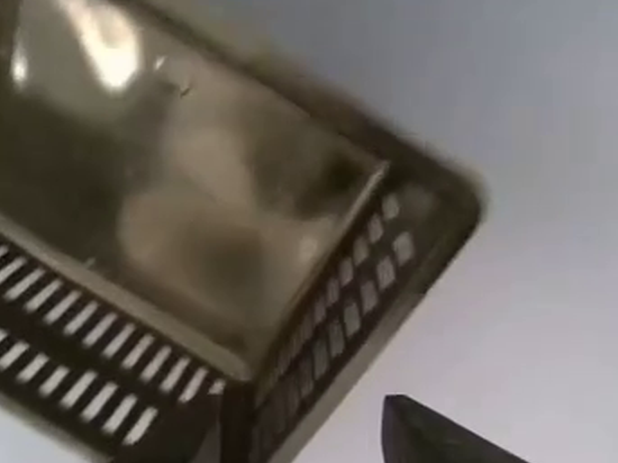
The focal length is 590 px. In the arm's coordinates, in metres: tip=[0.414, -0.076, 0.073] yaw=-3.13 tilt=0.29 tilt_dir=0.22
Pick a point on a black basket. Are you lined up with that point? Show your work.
Black basket: at (127, 172)
Spot straight below the gripper: (332, 363)
Error right in the image ≈ -0.073 m
Error up in the image ≈ 0.033 m
Image right, in the arm's axes = (cos(yaw), sin(yaw)) = (cos(-3.13), sin(-3.13)) = (-1.000, -0.012)
Image up, in the arm's axes = (-sin(yaw), cos(yaw)) = (0.012, -1.000)
Move = error right × image right + error up × image up = -0.073 × (-1.000, -0.012) + 0.033 × (0.012, -1.000) = (0.073, -0.032) m
New position = tip + move = (0.414, -0.076) + (0.073, -0.032) = (0.487, -0.108) m
Length of the move = √(0.073² + (-0.032)²) = 0.080 m
Lined up (within 0.02 m)? 0.080 ≥ 0.02, so no
